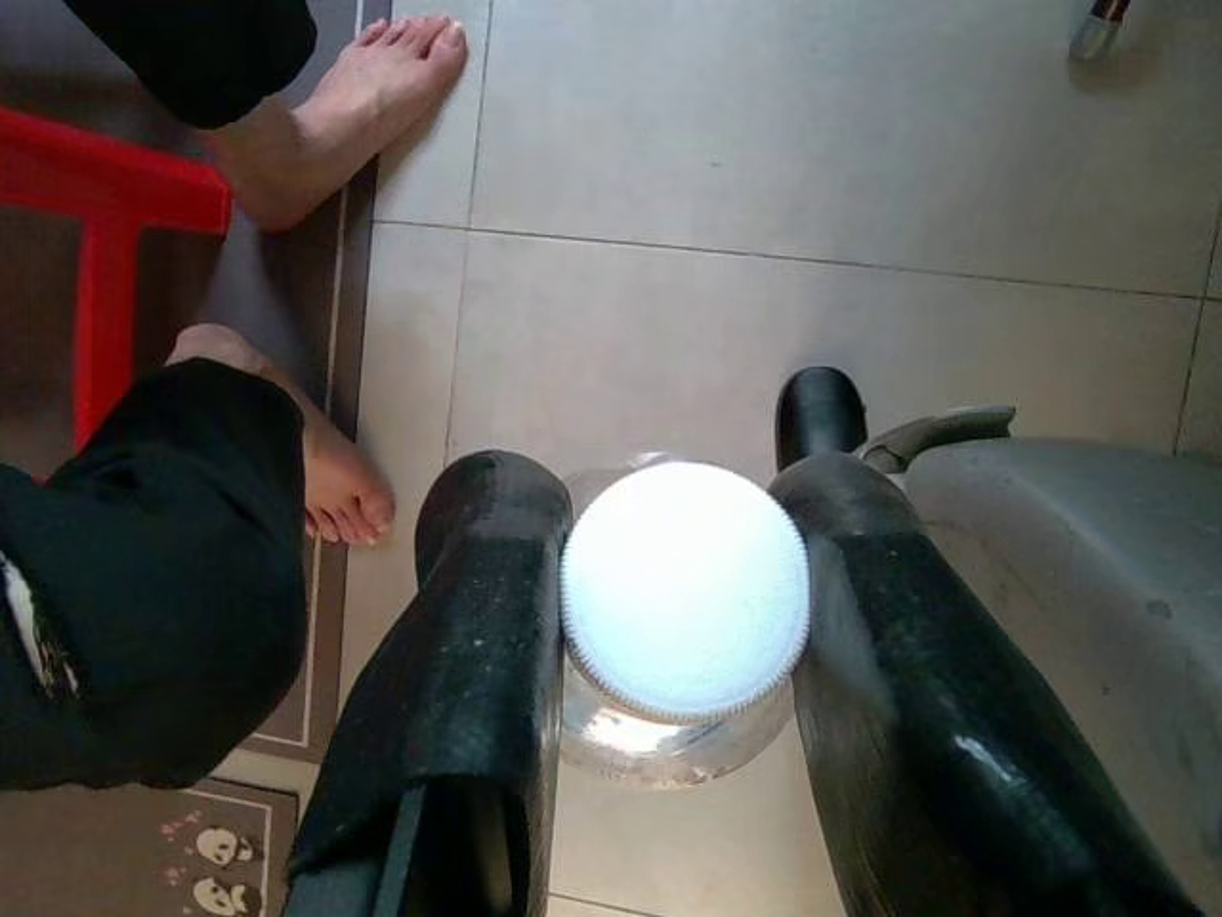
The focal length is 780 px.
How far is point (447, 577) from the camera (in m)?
0.073
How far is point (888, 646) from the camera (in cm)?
6.4
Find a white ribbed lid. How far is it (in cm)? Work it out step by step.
Location: (682, 589)
Endpoints: (685, 463), (685, 721)
Span in pixels = 721 − 463 = 258 px
Actual span ≈ 2.8 cm
Distance from the camera = focal length × actual span ÷ span in pixels = 780 × 2.8 ÷ 258 = 8.5 cm
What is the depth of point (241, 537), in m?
0.322
